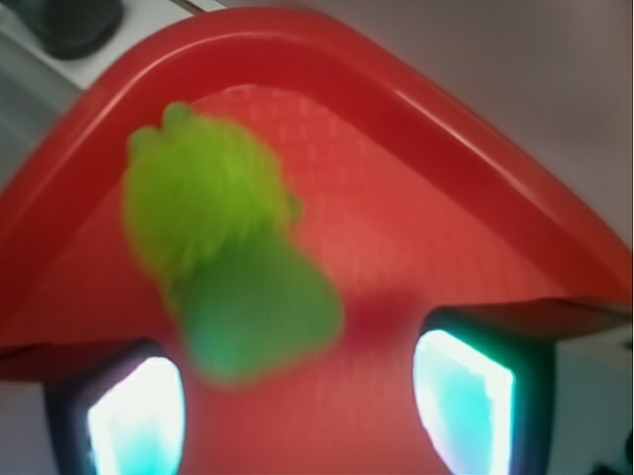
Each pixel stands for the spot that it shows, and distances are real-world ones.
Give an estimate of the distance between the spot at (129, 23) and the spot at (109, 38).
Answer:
1.0 cm
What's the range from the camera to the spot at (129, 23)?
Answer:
11.7 cm
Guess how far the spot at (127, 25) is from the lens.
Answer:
11.7 cm
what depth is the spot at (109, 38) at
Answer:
11.6 cm
